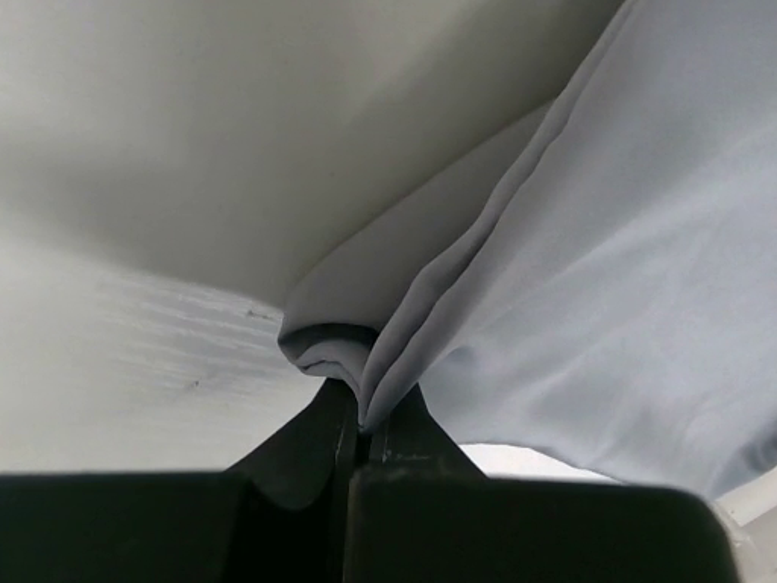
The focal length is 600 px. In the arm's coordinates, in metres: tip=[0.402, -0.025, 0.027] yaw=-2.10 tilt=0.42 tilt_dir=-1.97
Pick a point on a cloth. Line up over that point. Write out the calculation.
Cloth: at (671, 272)
Going straight down, the gripper lands at: (354, 335)
Error right in the picture ≈ 0.106 m
Error up in the picture ≈ -0.012 m (as if seen from straight overhead; perspective puts the point's pixel above the landing spot)
Picture right, in the arm's axes = (cos(yaw), sin(yaw)) = (cos(-2.10), sin(-2.10)) = (-0.505, -0.863)
Picture up, in the arm's axes = (-sin(yaw), cos(yaw)) = (0.863, -0.505)
Move = error right × picture right + error up × picture up = 0.106 × (-0.505, -0.863) + (-0.012) × (0.863, -0.505) = (-0.064, -0.085) m
Target = tip + move = (0.402, -0.025) + (-0.064, -0.085) = (0.338, -0.110) m
Length of the move = √((-0.064)² + (-0.085)²) = 0.106 m
Lined up to begin with (within 0.02 m)? 0.106 ≥ 0.02, so no
